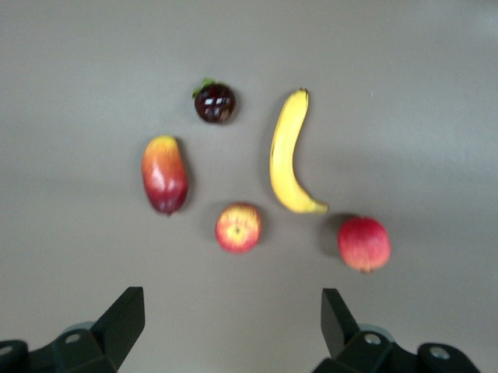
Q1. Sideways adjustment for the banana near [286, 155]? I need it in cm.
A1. 6.2 cm right

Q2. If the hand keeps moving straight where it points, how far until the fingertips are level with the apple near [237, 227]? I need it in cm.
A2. 27.6 cm

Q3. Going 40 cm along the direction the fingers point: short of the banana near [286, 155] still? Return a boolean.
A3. False

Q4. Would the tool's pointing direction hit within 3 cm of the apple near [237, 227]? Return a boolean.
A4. True

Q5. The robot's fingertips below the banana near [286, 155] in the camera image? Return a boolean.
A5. True

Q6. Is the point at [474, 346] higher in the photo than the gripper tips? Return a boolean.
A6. False

